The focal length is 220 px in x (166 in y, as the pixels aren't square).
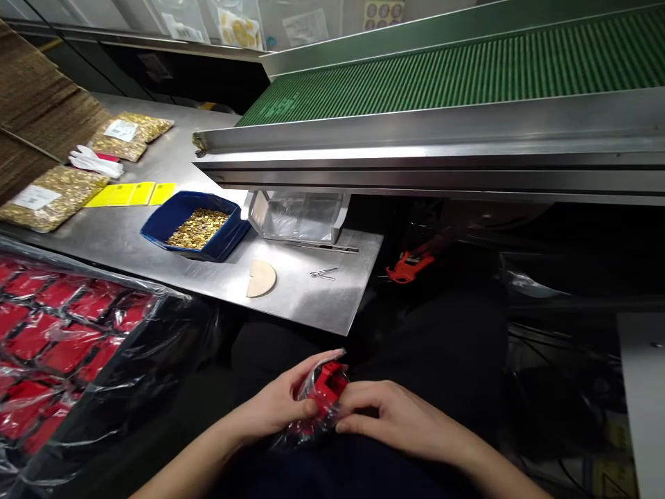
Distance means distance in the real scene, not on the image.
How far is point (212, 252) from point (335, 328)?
0.303m

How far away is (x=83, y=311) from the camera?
384 mm

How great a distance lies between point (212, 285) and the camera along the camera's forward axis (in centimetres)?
44.6

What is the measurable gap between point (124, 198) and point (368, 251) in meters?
0.641

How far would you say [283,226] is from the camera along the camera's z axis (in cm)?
48.2

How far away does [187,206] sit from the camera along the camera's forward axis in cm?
46.3

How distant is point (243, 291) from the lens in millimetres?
441

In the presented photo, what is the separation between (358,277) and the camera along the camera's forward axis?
0.457 meters

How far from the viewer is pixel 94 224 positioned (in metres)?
0.503

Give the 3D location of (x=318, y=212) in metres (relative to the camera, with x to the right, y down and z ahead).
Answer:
(-0.033, -0.115, 0.510)

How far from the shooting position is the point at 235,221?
437 millimetres

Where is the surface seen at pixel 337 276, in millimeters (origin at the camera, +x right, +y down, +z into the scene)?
(10, 74, 456)

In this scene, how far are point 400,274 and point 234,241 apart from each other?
386 millimetres

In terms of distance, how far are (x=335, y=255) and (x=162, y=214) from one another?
1.215ft

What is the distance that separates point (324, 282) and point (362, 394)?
0.235 metres

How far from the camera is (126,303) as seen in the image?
395 millimetres

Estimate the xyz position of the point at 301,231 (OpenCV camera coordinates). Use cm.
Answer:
(-7.1, -5.3, 47.9)

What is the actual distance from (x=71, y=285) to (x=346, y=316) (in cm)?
54.3

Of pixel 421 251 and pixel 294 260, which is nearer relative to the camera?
pixel 294 260
